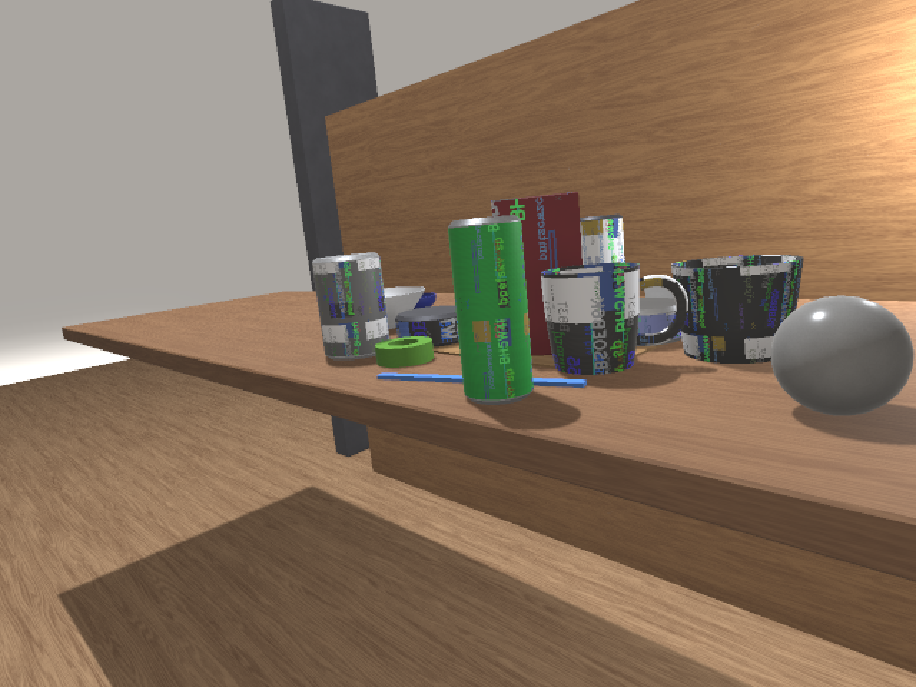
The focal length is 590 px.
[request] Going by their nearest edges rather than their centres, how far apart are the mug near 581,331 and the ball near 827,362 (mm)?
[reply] 104
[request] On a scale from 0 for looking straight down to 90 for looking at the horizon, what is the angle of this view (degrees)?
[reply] 79
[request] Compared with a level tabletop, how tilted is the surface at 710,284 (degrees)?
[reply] 84
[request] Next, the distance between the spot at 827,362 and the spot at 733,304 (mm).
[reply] 149
